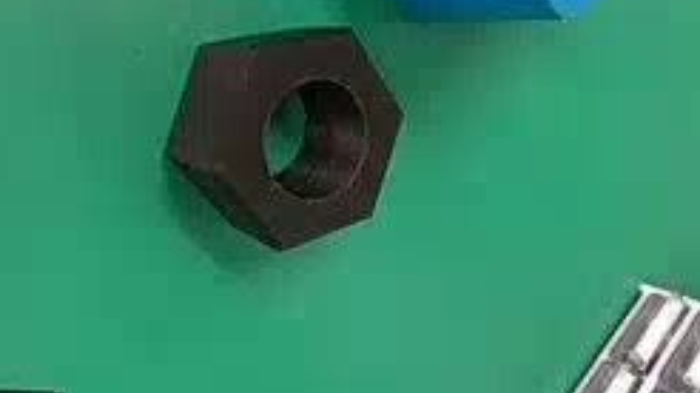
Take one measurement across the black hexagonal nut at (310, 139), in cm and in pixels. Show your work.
Real span ~ 9.4 cm
Edges: (184, 100), (388, 163)
Span in pixels = sqrt((388 - 184)**2 + (163 - 100)**2) = 214 px
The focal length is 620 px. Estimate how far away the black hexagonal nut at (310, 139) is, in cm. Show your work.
Distance from the camera = focal length * real span / span in pixels = 620 * 9.4 / 214 = 27.2 cm
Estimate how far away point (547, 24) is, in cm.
41.1
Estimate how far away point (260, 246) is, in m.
0.307
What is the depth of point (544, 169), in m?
0.436
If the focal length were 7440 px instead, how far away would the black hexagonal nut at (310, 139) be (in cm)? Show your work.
Distance from the camera = focal length * real span / span in pixels = 7440 * 9.4 / 214 = 326.8 cm
